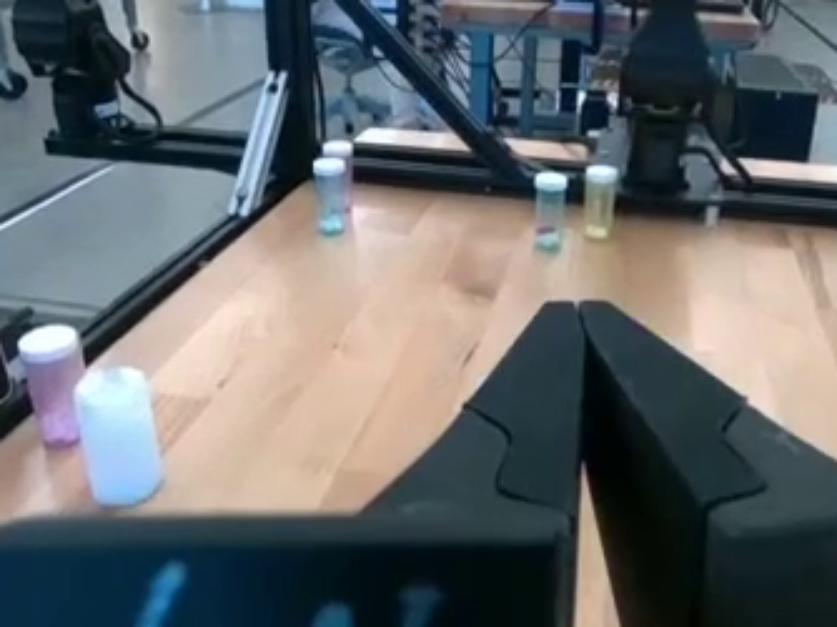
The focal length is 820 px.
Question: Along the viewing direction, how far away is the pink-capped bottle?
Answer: roughly 417 mm

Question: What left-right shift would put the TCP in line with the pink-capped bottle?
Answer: 247 mm left

